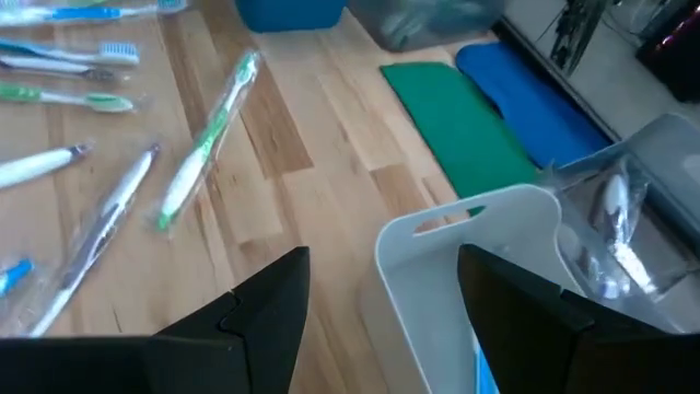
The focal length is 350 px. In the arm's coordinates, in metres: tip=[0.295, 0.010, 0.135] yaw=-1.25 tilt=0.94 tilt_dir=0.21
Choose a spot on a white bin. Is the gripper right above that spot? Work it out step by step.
White bin: pixel (411, 304)
Spot straight below the gripper: (338, 344)
Gap right in the picture: about 0.052 m
Gap up in the picture: about 0.029 m
Picture right, in the arm's axes = (cos(yaw), sin(yaw)) = (cos(-1.25), sin(-1.25)) = (0.315, -0.949)
Picture up, in the arm's axes = (-sin(yaw), cos(yaw)) = (0.949, 0.315)
Move = gap right * picture right + gap up * picture up = 0.052 * (0.315, -0.949) + 0.029 * (0.949, 0.315) = (0.044, -0.040) m
New position = tip + move = (0.295, 0.010) + (0.044, -0.040) = (0.339, -0.030) m
Length of the move = sqrt(0.044^2 + (-0.040)^2) = 0.059 m
Lined up (within 0.02 m)? 0.059 >= 0.02, so no
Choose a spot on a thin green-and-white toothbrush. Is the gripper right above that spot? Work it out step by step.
Thin green-and-white toothbrush: pixel (181, 187)
Spot straight below the gripper: (338, 344)
Gap right in the picture: about -0.123 m
Gap up in the picture: about 0.104 m
Picture right, in the arm's axes = (cos(yaw), sin(yaw)) = (cos(-1.25), sin(-1.25)) = (0.315, -0.949)
Picture up, in the arm's axes = (-sin(yaw), cos(yaw)) = (0.949, 0.315)
Move = gap right * picture right + gap up * picture up = -0.123 * (0.315, -0.949) + 0.104 * (0.949, 0.315) = (0.060, 0.149) m
New position = tip + move = (0.295, 0.010) + (0.060, 0.149) = (0.355, 0.159) m
Length of the move = sqrt(0.060^2 + 0.149^2) = 0.161 m
Lined up (within 0.02 m)? 0.161 >= 0.02, so no
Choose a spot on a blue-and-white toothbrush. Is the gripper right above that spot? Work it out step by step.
Blue-and-white toothbrush: pixel (117, 54)
Spot straight below the gripper: (338, 344)
Gap right in the picture: about -0.207 m
Gap up in the picture: about 0.228 m
Picture right, in the arm's axes = (cos(yaw), sin(yaw)) = (cos(-1.25), sin(-1.25)) = (0.315, -0.949)
Picture up, in the arm's axes = (-sin(yaw), cos(yaw)) = (0.949, 0.315)
Move = gap right * picture right + gap up * picture up = -0.207 * (0.315, -0.949) + 0.228 * (0.949, 0.315) = (0.151, 0.268) m
New position = tip + move = (0.295, 0.010) + (0.151, 0.268) = (0.446, 0.278) m
Length of the move = sqrt(0.151^2 + 0.268^2) = 0.308 m
Lined up (within 0.02 m)? 0.308 >= 0.02, so no
